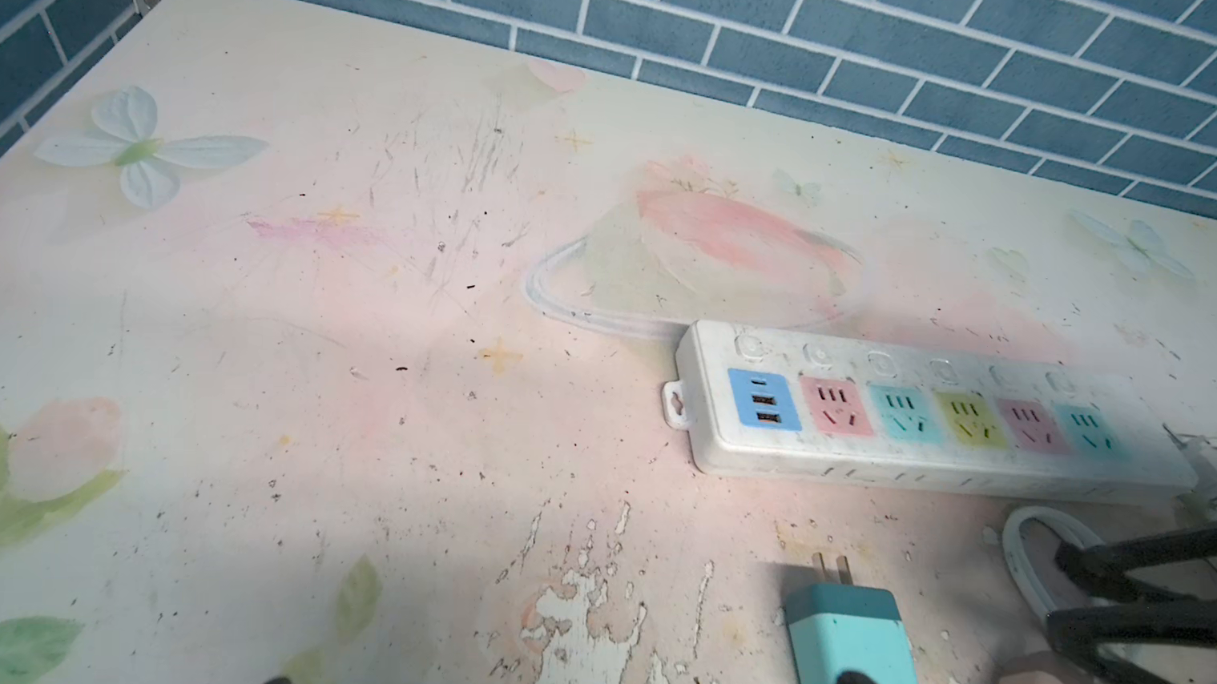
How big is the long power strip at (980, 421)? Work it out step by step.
Actual size ~ 31.3 cm
Edges: (663, 393), (1169, 439)
Apparent size = sqrt((1169 - 663)**2 + (439 - 393)**2) = 508 px
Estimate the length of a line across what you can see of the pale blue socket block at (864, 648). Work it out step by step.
Actual size ~ 4.7 cm
Edges: (795, 663), (908, 640)
Apparent size = sqrt((908 - 795)**2 + (663 - 640)**2) = 115 px
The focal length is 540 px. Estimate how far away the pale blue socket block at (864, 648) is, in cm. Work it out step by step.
Depth = focal length * actual size / apparent size = 540 * 4.7 / 115 = 22.1 cm
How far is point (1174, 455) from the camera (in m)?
0.321
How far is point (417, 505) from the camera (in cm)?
24.4
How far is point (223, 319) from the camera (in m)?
0.279
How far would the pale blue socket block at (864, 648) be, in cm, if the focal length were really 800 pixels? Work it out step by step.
Depth = focal length * actual size / apparent size = 800 * 4.7 / 115 = 32.7 cm
